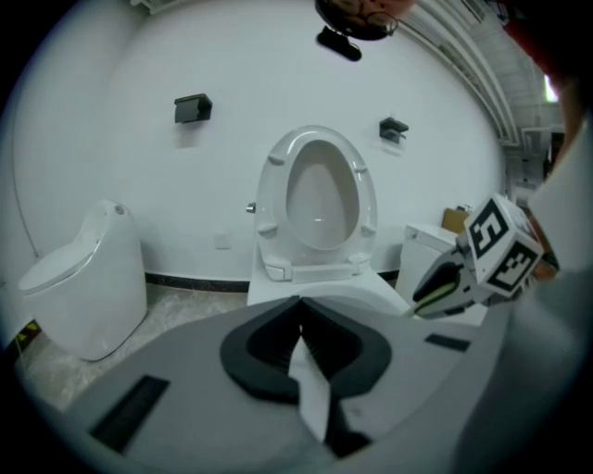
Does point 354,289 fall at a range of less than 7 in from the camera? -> No
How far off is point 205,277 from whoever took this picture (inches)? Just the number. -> 29.4
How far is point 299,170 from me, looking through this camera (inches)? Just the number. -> 15.3
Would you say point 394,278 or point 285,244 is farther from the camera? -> point 394,278
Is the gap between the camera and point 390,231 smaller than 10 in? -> No
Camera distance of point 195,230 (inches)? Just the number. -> 26.2
